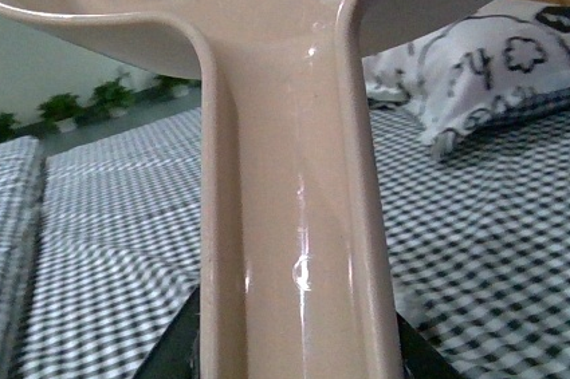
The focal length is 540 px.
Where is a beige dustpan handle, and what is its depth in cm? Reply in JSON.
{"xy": [301, 364], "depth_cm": 8.3}
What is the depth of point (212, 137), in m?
0.099
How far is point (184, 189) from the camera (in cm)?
96.3
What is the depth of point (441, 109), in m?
0.863
